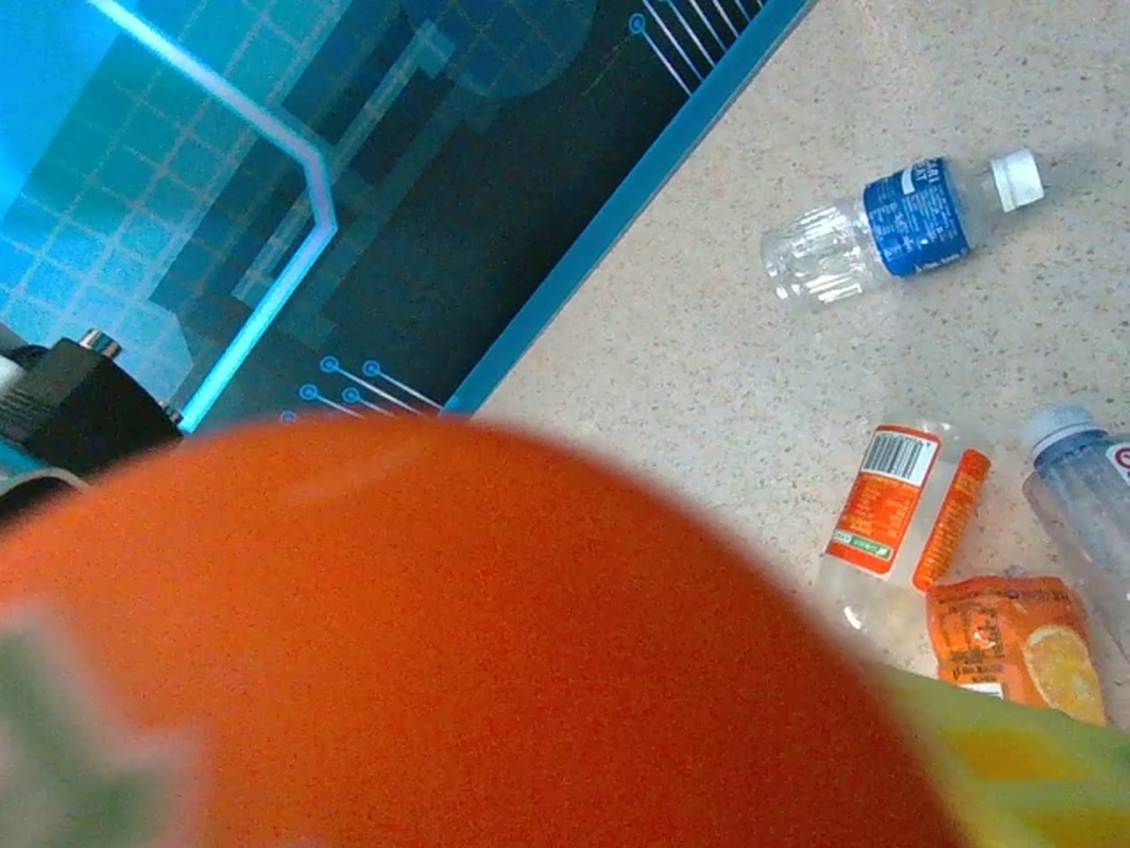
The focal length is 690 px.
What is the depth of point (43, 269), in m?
0.547
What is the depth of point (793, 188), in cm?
56.0
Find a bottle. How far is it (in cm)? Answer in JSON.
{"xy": [924, 216], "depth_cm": 40.4}
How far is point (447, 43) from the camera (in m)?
0.595
